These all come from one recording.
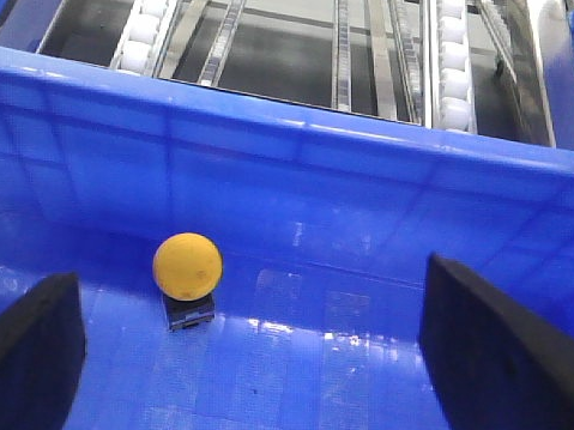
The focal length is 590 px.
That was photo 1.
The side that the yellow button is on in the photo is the left.
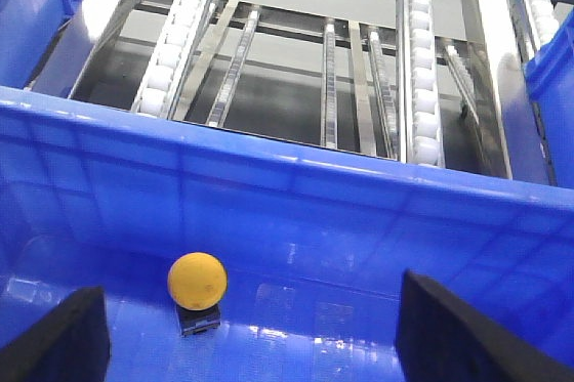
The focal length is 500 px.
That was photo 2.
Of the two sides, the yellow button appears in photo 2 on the left.
